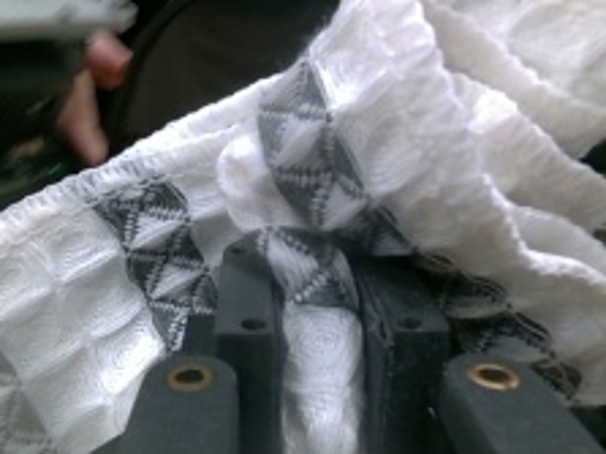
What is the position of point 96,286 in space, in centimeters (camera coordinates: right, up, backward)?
(-3.5, -1.0, -9.7)

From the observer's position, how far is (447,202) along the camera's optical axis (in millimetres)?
81

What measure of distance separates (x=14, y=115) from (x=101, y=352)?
111mm

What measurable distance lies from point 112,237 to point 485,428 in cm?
6.7

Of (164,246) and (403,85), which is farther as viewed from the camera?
(164,246)

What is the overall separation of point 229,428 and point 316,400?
0.88 inches

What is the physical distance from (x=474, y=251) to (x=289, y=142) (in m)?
0.030

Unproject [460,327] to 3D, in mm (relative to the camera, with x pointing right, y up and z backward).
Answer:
(23, -15, -90)

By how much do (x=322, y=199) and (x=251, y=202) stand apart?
0.012 metres

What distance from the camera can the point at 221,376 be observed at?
6.8 cm

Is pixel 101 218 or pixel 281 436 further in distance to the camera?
pixel 101 218

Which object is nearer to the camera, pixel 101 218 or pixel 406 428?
pixel 406 428

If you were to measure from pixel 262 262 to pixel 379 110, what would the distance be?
29 millimetres

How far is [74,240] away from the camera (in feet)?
0.322

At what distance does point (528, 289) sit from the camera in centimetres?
8.8

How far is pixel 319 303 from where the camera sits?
8.7 cm

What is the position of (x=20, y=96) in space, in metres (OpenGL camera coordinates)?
(-0.083, 0.038, -0.169)

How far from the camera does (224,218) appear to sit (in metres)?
0.098

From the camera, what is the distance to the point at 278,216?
0.300ft

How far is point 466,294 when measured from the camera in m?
0.089

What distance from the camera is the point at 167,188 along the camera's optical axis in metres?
0.100
